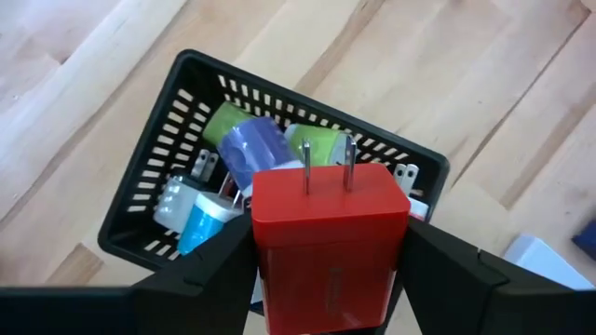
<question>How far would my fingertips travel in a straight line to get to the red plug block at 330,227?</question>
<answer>2.8 cm</answer>
